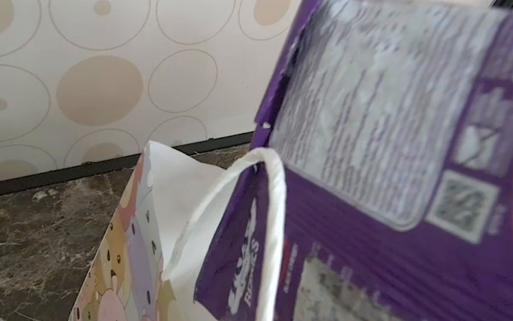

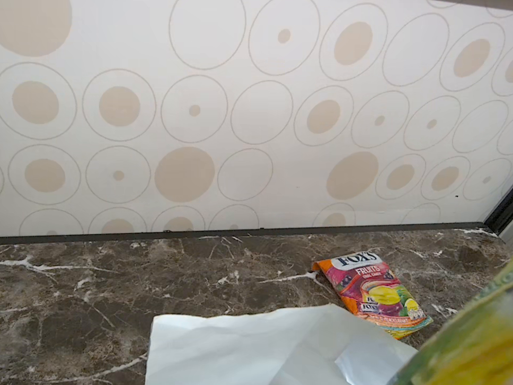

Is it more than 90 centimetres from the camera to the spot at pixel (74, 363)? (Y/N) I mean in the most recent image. N
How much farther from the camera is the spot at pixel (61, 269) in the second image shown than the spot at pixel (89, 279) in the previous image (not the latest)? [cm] 22.4
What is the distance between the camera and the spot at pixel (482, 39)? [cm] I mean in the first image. 8.9
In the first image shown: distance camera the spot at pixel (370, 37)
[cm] 10.9
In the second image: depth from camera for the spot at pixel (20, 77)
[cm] 41.7
